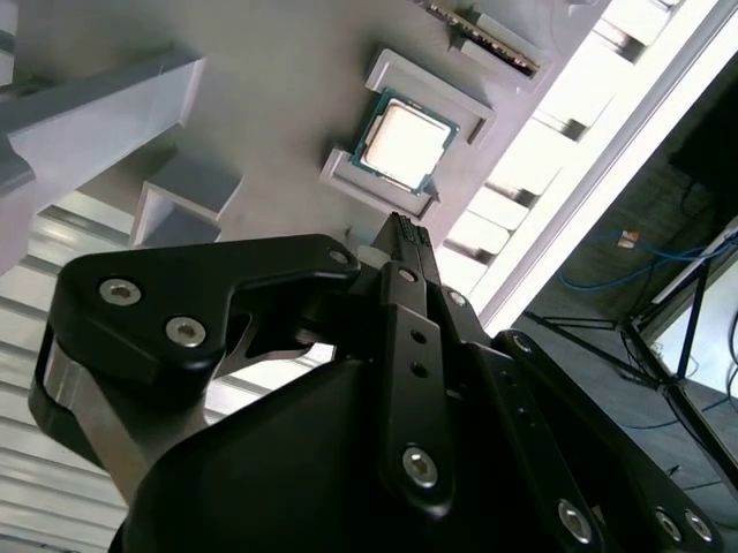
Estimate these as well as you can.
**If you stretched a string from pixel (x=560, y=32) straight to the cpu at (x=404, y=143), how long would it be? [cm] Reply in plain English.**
About 8.0 centimetres.

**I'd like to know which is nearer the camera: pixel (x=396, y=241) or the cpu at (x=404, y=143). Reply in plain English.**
Pixel (x=396, y=241) is closer.

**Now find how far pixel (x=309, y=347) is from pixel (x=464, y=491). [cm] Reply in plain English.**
Straight line: 5.2 centimetres.

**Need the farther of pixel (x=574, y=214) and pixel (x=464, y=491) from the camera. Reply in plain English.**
Pixel (x=574, y=214), by depth.

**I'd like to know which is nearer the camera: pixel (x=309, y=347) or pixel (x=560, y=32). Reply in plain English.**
Pixel (x=309, y=347).

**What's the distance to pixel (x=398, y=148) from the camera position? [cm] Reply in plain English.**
Maybe 20.6 centimetres.

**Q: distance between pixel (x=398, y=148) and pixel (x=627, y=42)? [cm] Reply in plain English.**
It comes to 11.2 centimetres.

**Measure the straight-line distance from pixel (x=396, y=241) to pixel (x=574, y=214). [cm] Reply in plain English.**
approx 13.9 centimetres

